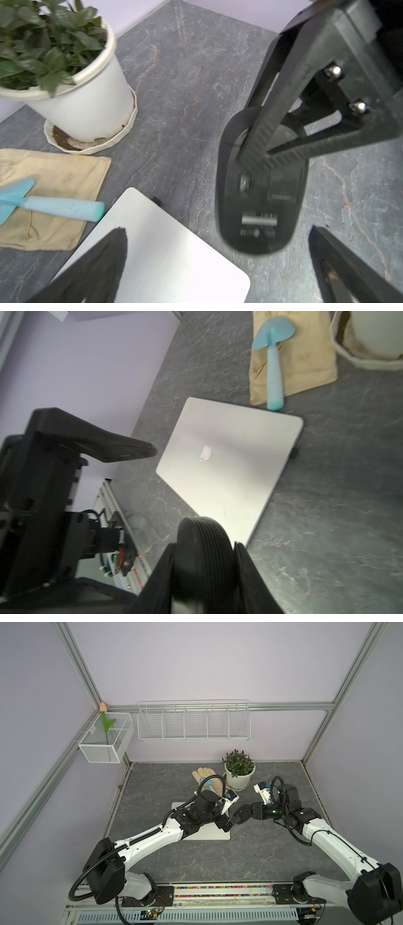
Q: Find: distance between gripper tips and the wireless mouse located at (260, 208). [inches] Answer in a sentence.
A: The gap between the jaw tips and the wireless mouse located at (260, 208) is about 1.2 inches.
